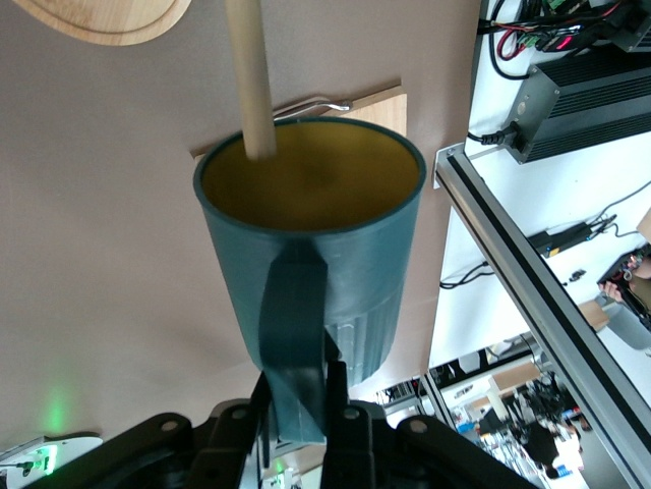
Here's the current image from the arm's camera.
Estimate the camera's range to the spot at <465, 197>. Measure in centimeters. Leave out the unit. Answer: 50.6
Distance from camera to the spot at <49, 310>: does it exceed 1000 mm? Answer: no
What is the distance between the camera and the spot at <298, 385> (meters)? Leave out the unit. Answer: 0.114
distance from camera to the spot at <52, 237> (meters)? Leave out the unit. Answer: 0.450
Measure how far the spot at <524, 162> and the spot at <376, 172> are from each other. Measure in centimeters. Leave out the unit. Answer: 44.7
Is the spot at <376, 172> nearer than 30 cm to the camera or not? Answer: yes
